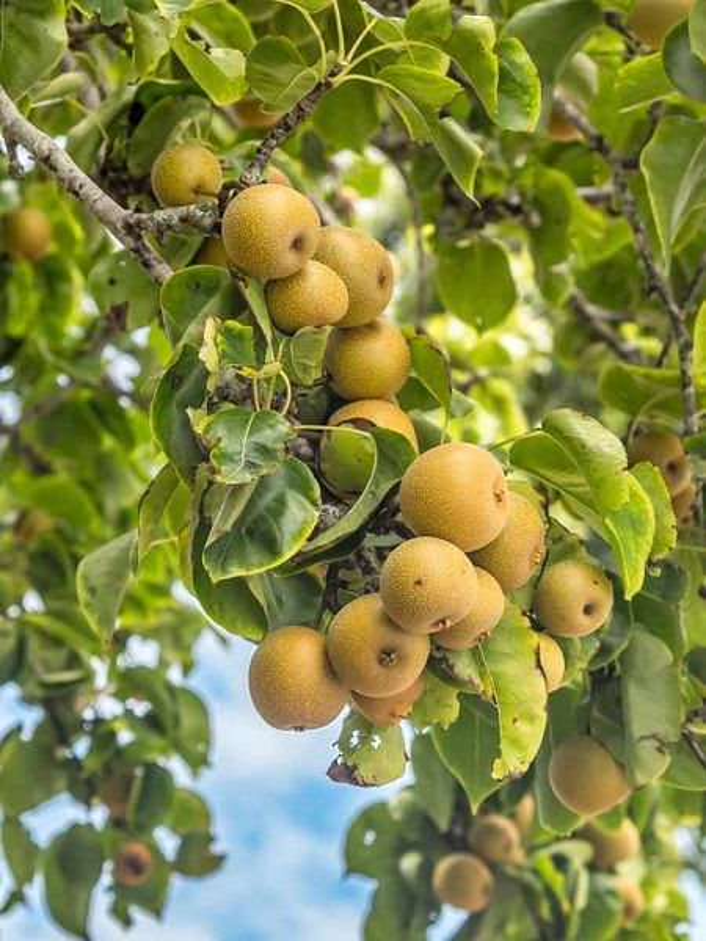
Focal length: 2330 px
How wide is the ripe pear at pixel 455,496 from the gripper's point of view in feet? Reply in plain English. The ripe pear at pixel 455,496 has a width of 0.2 feet.
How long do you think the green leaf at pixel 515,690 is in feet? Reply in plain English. The length of the green leaf at pixel 515,690 is about 0.4 feet.
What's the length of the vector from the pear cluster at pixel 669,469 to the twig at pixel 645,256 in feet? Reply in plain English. The direct distance between the pear cluster at pixel 669,469 and the twig at pixel 645,256 works out to 0.8 feet.
